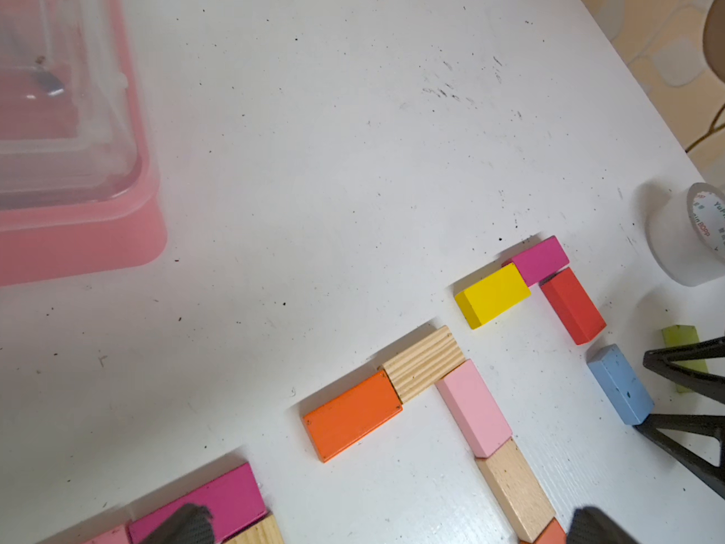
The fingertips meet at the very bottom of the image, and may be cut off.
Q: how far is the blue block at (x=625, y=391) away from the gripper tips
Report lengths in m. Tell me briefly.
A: 0.302 meters in a straight line.
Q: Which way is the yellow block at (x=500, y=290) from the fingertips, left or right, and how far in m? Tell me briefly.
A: From here, 0.087 meters to the right.
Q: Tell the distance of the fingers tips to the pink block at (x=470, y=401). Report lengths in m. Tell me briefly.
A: I estimate 0.178 meters.
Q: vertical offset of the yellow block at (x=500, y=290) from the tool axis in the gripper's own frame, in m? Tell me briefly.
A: It's 0.033 meters down in the gripper's frame.
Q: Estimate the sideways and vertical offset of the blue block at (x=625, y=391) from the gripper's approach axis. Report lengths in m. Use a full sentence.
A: It's 0.201 meters to the right and 0.113 meters down in the gripper's frame.
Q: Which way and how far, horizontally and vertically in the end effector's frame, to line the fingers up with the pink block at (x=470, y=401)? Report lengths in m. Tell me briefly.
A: It's 0.055 meters to the right and 0.084 meters down.
